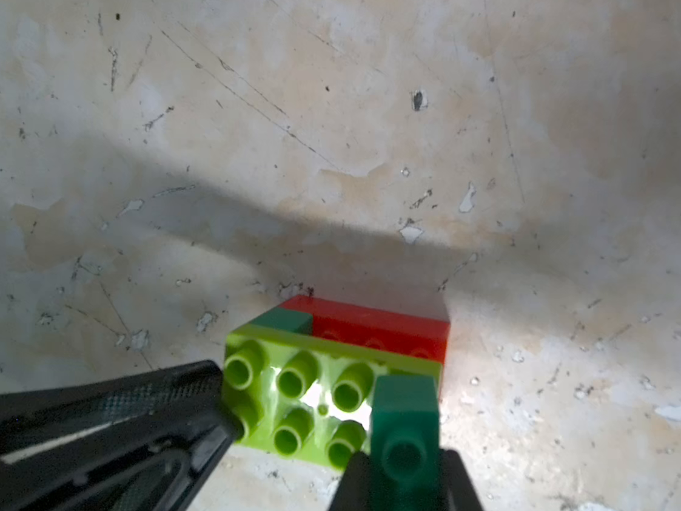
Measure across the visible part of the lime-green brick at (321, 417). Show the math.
Real size ≈ 3.2 cm
Opposite edges: (312, 462), (337, 342)
Size in the image = √((337 − 312)² + (462 − 342)²) = 123 px
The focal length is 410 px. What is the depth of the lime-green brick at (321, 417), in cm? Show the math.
Distance from the camera = focal length × real size / size in the image = 410 × 3.2 / 123 = 10.7 cm
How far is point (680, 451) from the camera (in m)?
0.144
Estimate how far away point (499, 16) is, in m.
0.141
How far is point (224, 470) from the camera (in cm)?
17.9
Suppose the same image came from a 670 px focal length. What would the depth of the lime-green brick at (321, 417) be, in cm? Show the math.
Distance from the camera = focal length × real size / size in the image = 670 × 3.2 / 123 = 17.4 cm
